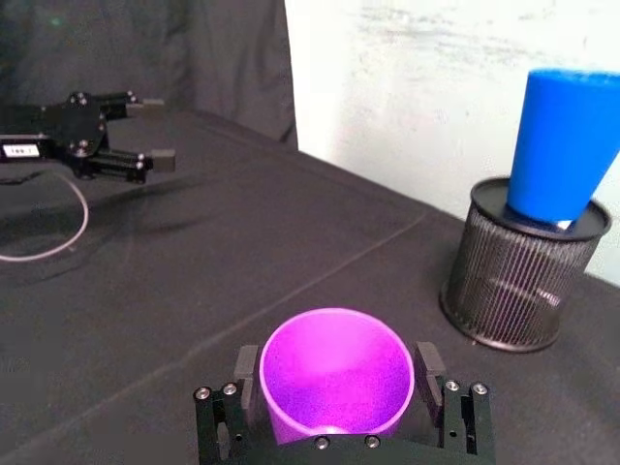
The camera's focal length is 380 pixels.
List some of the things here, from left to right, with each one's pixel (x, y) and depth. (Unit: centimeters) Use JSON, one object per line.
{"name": "black mesh trash can", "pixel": [508, 287], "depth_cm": 24.7}
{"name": "blue cup", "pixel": [569, 137], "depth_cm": 20.5}

